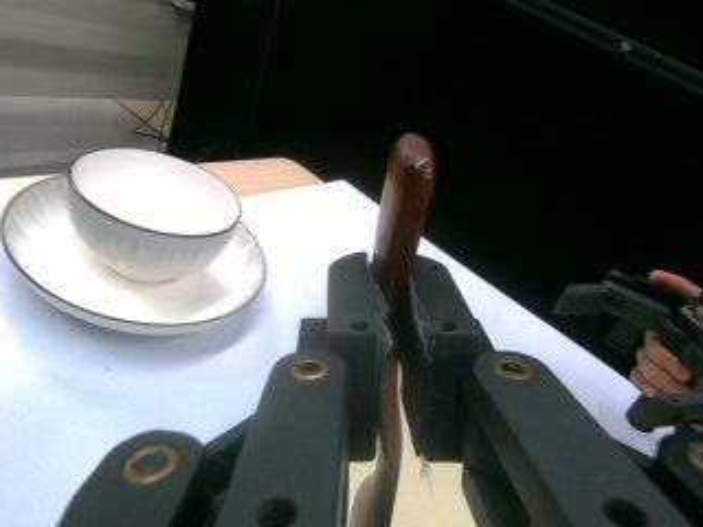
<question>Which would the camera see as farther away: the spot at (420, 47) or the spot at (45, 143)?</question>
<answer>spot at (45, 143)</answer>
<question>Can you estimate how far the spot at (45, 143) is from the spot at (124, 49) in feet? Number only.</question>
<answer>1.5</answer>
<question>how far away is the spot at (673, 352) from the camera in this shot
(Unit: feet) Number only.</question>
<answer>1.2</answer>
